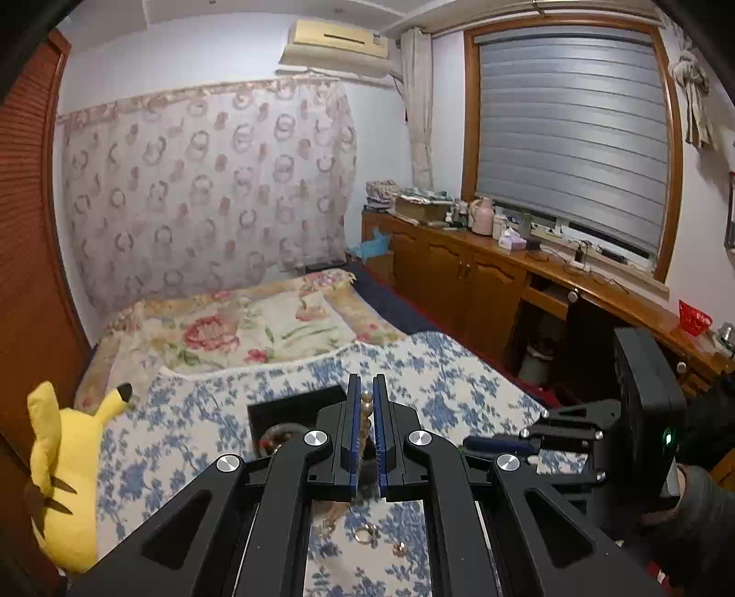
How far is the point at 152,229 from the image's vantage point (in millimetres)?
1486

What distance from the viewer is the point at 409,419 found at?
9.6 cm

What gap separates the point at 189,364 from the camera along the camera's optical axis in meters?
0.850

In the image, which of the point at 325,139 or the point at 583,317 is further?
the point at 325,139

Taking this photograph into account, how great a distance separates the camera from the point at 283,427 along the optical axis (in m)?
0.333

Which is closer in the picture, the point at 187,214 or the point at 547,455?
the point at 547,455

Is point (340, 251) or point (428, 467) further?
point (340, 251)

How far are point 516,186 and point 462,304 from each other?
0.905 m

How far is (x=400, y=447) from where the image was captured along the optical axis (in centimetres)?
8.1

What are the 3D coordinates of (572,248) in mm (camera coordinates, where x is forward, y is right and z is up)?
(1267, 1167, 366)

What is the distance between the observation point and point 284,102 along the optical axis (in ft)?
5.204

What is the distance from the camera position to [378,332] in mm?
1086

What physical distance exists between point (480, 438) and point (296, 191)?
7.001 ft

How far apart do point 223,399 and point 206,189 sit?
1.806 metres

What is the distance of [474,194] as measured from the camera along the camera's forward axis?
6.146ft

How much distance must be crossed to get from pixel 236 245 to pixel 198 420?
183.9cm

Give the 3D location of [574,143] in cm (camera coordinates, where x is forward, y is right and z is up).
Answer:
(108.9, 121.9, 99.5)
